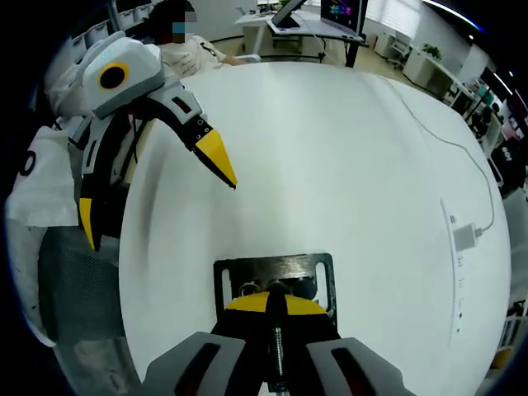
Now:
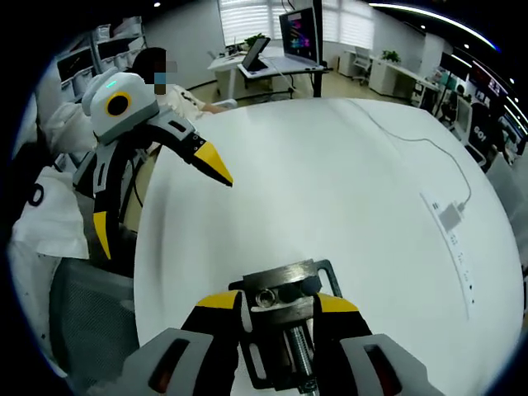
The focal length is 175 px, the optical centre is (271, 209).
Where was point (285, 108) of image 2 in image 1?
[313, 73]
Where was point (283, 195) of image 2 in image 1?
[295, 170]
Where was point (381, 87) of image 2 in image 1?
[416, 76]
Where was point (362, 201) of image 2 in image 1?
[381, 195]
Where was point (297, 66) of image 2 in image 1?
[333, 31]
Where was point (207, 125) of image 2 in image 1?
[223, 79]
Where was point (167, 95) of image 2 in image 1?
[185, 44]
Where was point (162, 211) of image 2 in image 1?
[159, 169]
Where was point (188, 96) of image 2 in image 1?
[208, 47]
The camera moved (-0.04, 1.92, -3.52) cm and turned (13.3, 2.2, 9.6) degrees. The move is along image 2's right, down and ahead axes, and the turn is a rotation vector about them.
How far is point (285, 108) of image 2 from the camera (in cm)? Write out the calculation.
Match in image 1: (313, 73)
Lens distortion: too large to triangulate
Estimated depth ≈ 45.6 cm
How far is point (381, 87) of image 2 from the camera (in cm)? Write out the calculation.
Match in image 1: (416, 76)
Lens distortion: too large to triangulate
Estimated depth ≈ 213.8 cm
